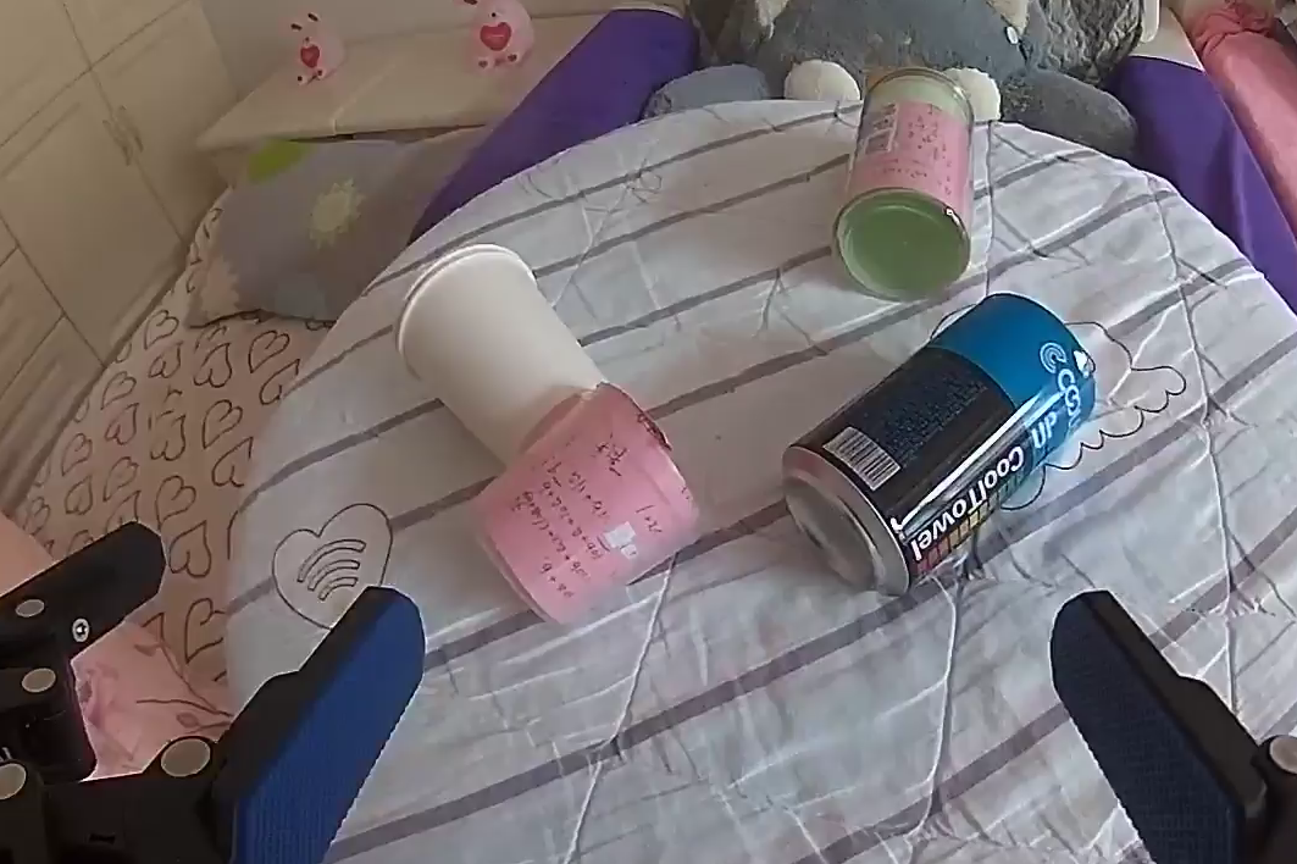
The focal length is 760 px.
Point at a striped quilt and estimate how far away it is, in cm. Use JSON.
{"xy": [763, 846], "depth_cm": 20.1}
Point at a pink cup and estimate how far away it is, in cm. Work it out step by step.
Pixel: (594, 504)
Edge pixels: (498, 566), (668, 445)
Apparent size = sqrt((668 - 498)**2 + (566 - 445)**2) = 209 px
True size ~ 6.7 cm
Depth = focal length * true size / apparent size = 760 * 6.7 / 209 = 24.4 cm
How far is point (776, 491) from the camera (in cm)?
29.3
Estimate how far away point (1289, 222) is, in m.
0.622
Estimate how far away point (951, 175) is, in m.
0.330
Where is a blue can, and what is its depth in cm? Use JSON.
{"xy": [899, 476], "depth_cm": 22.6}
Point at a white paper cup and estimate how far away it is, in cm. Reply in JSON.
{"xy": [478, 333], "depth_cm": 28.8}
